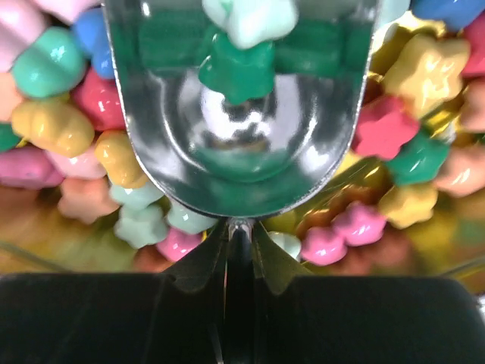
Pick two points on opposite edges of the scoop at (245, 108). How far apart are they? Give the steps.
True span: about 7.6 cm
Edges: (123, 108), (358, 108)
Span in the image = 358 - 123 = 235 px
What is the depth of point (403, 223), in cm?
12.9
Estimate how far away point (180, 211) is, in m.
0.126
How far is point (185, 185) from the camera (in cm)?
11.3
